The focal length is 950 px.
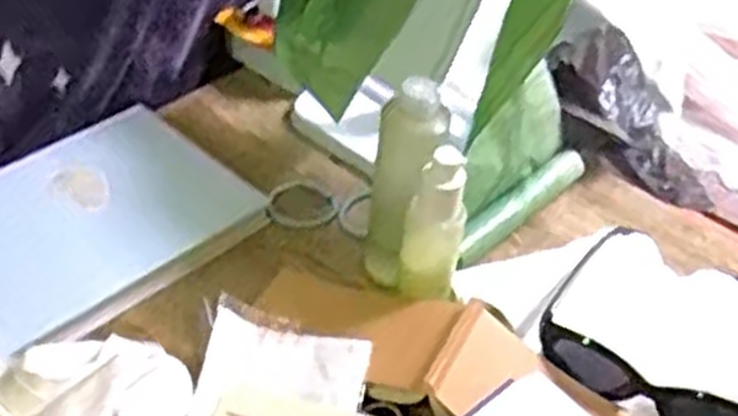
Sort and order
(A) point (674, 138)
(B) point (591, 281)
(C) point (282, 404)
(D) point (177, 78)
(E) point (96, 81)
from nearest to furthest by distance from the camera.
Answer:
(C) point (282, 404), (B) point (591, 281), (E) point (96, 81), (D) point (177, 78), (A) point (674, 138)

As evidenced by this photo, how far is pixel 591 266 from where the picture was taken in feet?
1.991

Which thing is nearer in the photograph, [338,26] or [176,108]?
[338,26]

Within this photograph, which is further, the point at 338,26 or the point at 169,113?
the point at 169,113

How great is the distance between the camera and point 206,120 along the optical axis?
0.723 m

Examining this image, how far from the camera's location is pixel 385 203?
571 mm

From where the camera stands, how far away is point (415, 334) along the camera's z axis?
538mm

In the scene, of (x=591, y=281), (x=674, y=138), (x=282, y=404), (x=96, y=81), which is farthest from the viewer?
(x=674, y=138)

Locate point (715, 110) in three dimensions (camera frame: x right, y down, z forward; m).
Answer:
(0.354, -0.099, 0.990)

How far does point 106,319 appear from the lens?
0.569m

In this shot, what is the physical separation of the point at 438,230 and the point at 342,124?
0.619 ft

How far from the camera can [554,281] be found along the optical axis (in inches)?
23.62

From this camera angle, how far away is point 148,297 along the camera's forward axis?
588 mm

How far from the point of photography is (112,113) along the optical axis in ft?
2.270

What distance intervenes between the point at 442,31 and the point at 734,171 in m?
0.489

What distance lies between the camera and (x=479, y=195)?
624 mm

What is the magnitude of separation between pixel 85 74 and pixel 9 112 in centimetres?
6.0

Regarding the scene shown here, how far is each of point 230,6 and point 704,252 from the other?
0.403 metres

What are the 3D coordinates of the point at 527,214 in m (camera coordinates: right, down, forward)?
(0.110, 0.005, 0.668)

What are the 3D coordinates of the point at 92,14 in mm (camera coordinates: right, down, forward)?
(-183, -128, 638)

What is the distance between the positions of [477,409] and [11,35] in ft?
1.209

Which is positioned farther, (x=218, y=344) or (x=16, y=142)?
(x=16, y=142)

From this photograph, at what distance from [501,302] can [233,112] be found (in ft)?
0.878
